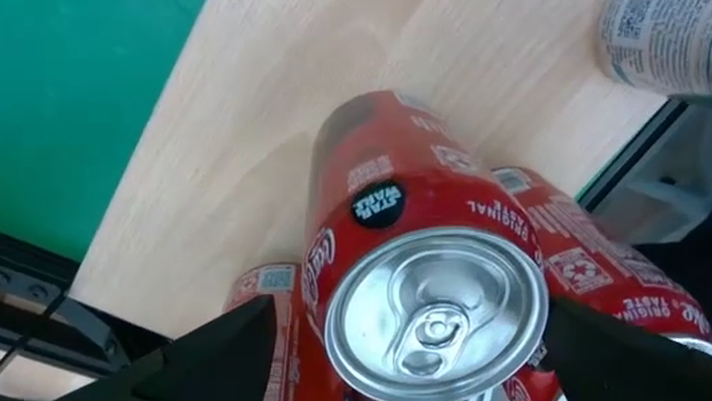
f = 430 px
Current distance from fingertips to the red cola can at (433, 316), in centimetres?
1.7 centimetres
